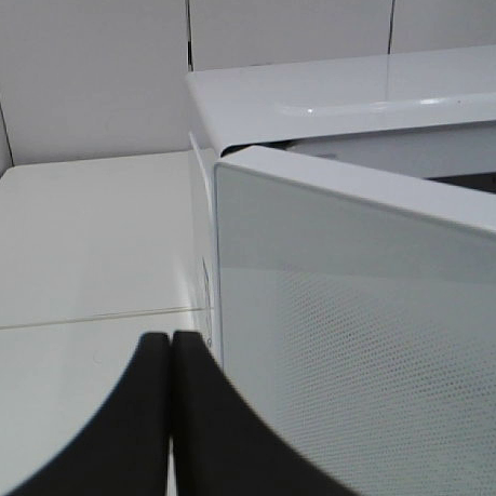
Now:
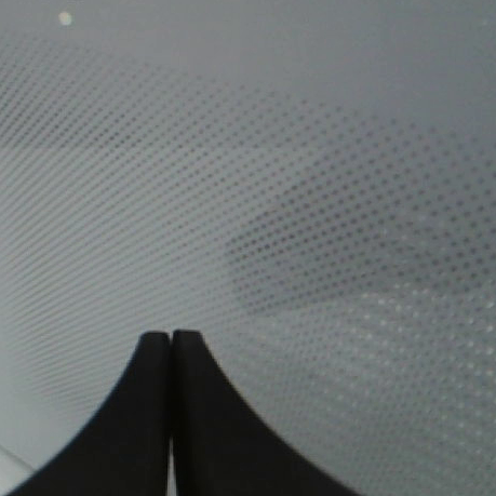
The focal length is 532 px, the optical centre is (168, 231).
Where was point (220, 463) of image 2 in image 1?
on the gripper
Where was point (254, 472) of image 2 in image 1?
on the gripper
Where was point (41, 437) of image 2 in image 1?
hidden
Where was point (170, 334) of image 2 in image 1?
on the gripper
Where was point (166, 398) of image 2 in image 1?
on the gripper
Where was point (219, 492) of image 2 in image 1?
on the gripper
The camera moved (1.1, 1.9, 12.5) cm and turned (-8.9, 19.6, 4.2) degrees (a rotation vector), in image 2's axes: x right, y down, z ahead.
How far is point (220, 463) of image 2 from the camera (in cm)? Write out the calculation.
In image 1: it moves with the camera, so can't triangulate
Depth ≈ 7.0 cm
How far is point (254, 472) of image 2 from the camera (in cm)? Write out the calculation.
In image 1: it moves with the camera, so can't triangulate
Depth ≈ 6.7 cm
